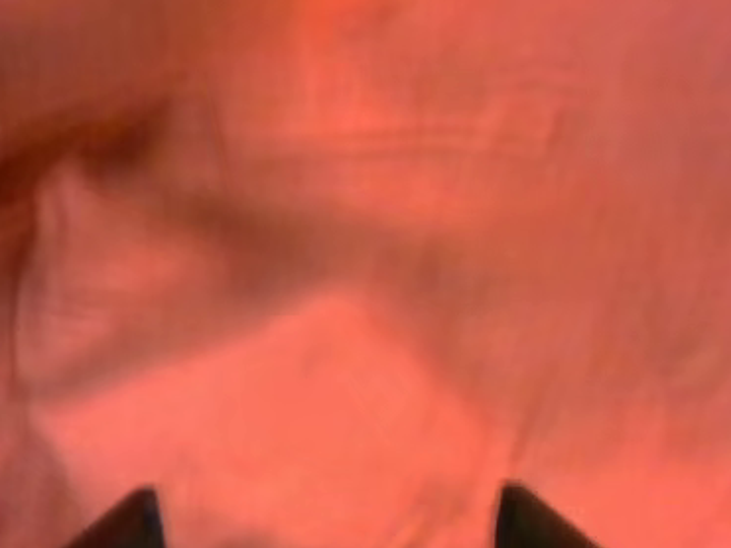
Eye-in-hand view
1. Quick sanity check: pixel <448, 146> more than 6.9 cm out from the camera?
Yes
2. Estimate how far from the lens pixel <164, 133> is. Use centimetres.
15.1
3. How far from the camera would you say pixel <544, 85> is, in centimetres?
15.8
4. i need the depth for pixel <483, 533>
Use centimetres.
15.5
5. Give me the range from the camera to pixel <320, 115>. Use centimetres.
15.4
6. What depth does the camera see pixel <548, 196> at, in centimetres?
15.8
7. Estimate the real-world distance between pixel <164, 133> and pixel <544, 85>. Use centimetres.
9.2
8. How far apart are pixel <548, 196> and pixel <123, 338> in real space, point to point, in centimetres?
10.8
